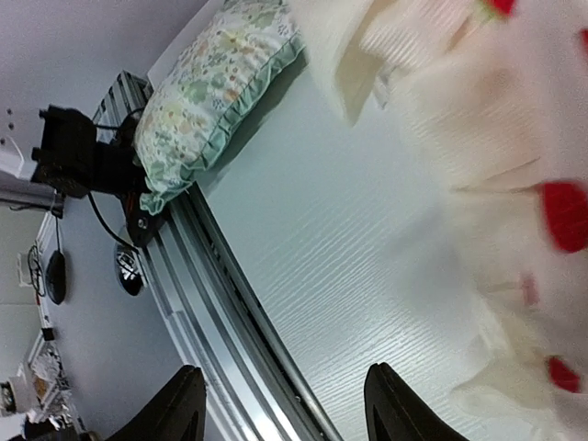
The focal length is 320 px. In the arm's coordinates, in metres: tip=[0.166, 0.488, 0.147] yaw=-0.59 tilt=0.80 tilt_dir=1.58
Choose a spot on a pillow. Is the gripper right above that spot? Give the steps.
Pillow: at (221, 75)
Going straight down, the gripper lands at: (388, 317)
Error right in the picture ~ -0.115 m
Error up in the picture ~ 0.212 m
Picture right, in the arm's axes = (cos(yaw), sin(yaw)) = (cos(-0.59), sin(-0.59)) = (0.831, -0.556)
Picture up, in the arm's axes = (-sin(yaw), cos(yaw)) = (0.556, 0.831)
Move = error right * picture right + error up * picture up = -0.115 * (0.831, -0.556) + 0.212 * (0.556, 0.831) = (0.022, 0.240) m
Target = tip + move = (0.166, 0.488) + (0.022, 0.240) = (0.188, 0.728) m
Length of the move = sqrt(0.022**2 + 0.240**2) = 0.241 m
Lined up (within 0.02 m)? 0.241 >= 0.02, so no
